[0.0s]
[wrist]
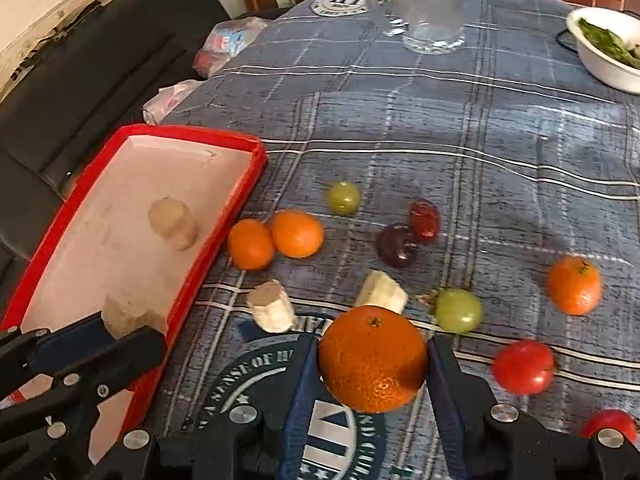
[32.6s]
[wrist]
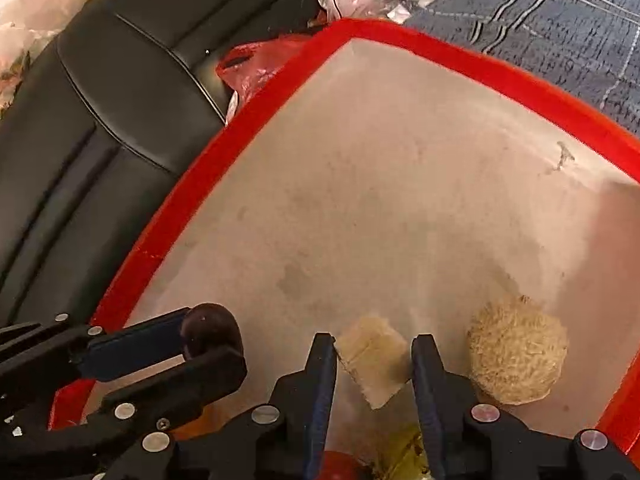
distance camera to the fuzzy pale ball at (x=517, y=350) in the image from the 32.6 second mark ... 4in
